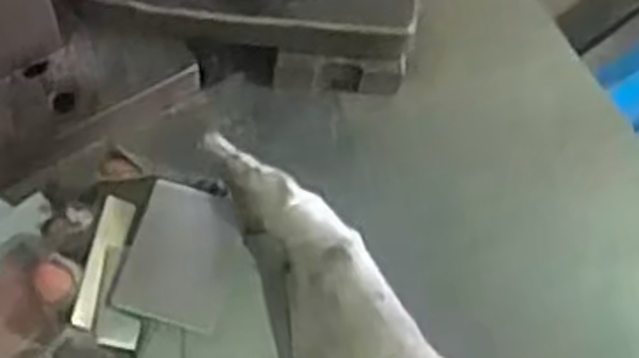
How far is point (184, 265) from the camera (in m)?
0.355
